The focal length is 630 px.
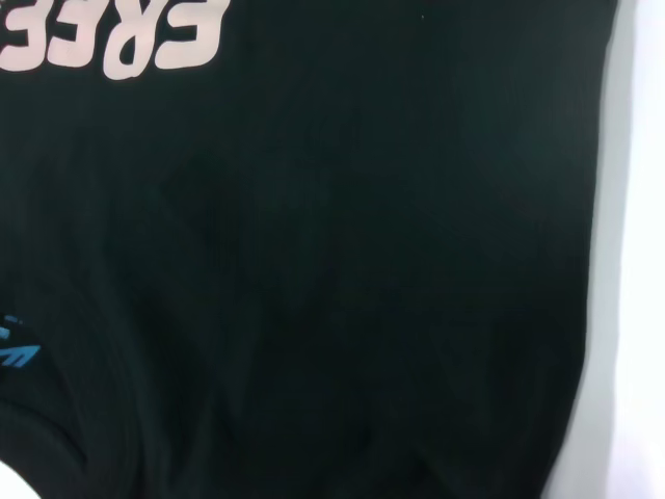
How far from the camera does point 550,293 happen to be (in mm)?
195

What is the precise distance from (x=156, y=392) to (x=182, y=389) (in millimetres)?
12

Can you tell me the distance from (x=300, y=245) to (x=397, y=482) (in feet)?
0.29

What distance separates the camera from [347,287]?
22.4 cm

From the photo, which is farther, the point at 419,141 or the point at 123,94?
the point at 123,94

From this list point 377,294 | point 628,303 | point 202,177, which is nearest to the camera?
point 628,303

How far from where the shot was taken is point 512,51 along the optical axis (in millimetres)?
214

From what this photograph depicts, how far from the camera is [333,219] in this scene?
23.2cm

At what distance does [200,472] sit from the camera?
23.3 centimetres

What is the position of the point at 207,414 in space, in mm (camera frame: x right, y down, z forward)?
(-49, 61, 238)

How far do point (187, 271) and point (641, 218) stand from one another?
167mm

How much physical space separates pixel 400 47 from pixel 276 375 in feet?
0.42

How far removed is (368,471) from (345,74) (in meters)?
0.14

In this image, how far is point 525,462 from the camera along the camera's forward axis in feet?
0.62

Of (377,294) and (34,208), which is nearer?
(377,294)

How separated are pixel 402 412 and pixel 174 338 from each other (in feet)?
0.33

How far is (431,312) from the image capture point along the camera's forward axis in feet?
0.69

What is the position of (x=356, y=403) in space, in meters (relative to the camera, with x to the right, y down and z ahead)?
(0.006, 0.052, 0.213)

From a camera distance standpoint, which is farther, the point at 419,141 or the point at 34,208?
the point at 34,208

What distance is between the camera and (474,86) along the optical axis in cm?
21.7

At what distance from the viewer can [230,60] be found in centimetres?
27.0

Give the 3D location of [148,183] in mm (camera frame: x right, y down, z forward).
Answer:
(-83, -30, 276)

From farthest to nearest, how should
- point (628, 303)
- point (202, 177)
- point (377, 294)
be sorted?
point (202, 177) → point (377, 294) → point (628, 303)
